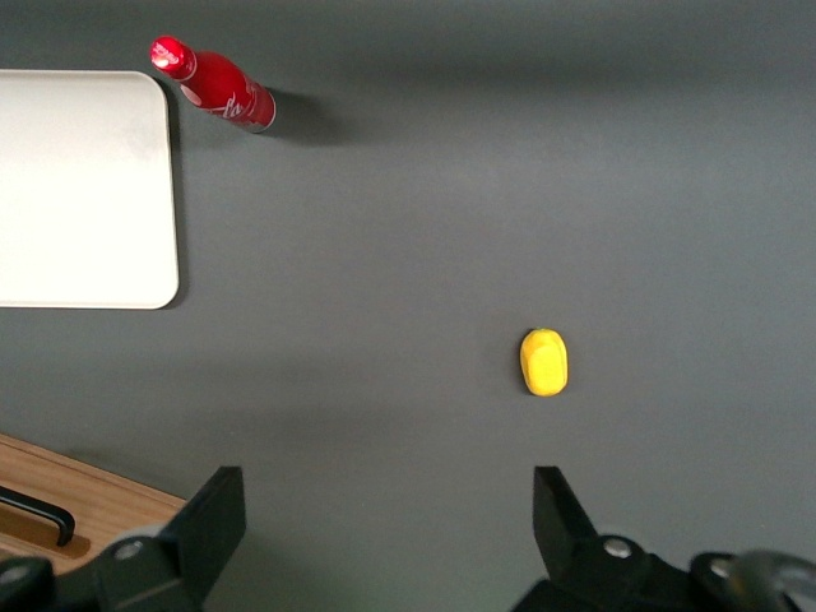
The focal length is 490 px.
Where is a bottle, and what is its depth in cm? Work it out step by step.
Location: (217, 86)
Edge pixels: (200, 108), (225, 57)
Span in pixels = √((225 - 200)² + (108 - 57)²) = 57 px
True span ≈ 5.1 cm
Depth = focal length × true span / span in pixels = 490 × 5.1 / 57 = 43.8 cm
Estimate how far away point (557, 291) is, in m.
0.59
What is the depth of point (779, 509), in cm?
63.2
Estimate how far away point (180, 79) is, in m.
0.39
